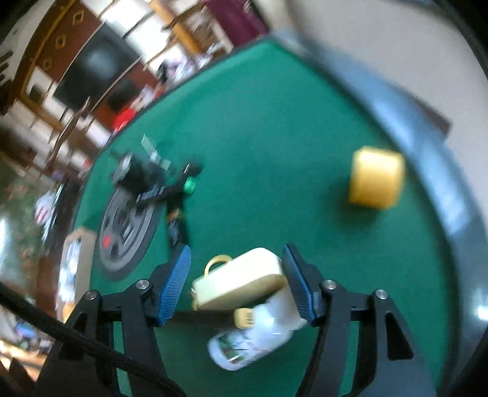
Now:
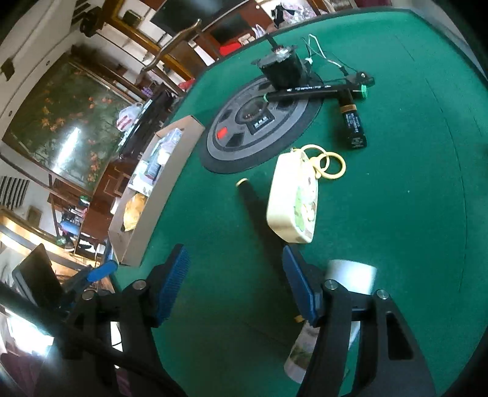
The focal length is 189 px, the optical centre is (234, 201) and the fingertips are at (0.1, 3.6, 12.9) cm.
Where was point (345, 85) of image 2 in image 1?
[172, 187]
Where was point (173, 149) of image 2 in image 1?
[77, 262]
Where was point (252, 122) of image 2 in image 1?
[122, 231]
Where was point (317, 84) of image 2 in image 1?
[160, 183]
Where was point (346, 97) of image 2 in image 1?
[172, 202]
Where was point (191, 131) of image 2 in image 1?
[87, 241]
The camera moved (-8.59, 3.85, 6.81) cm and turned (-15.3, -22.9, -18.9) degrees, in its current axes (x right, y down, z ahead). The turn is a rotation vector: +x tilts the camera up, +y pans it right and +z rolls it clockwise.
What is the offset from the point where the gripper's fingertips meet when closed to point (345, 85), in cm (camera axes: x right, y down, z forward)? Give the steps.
Match in image 1: (172, 187)
Lens distortion: too large to triangulate
Estimated depth ~ 14.8 cm
Right of the camera ~ 11.9 cm
Down from the camera ~ -12.4 cm
Offset = (right, down, depth) - fingertips = (11.9, -12.4, 14.8) - (0.1, 3.6, 12.9) = (11.8, -16.0, 1.9) cm
Would the fingertips close on that exact spot? no
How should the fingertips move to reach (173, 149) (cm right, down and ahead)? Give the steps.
Match in image 1: (77, 262)
Lens distortion: too large to triangulate
Estimated depth ~ 31.3 cm
Right of the camera ~ -10.9 cm
Down from the camera ~ -9.1 cm
Offset = (right, down, depth) - fingertips = (-10.9, -9.1, 31.3) - (0.1, 3.6, 12.9) = (-11.0, -12.7, 18.4) cm
Would the fingertips close on that exact spot? no
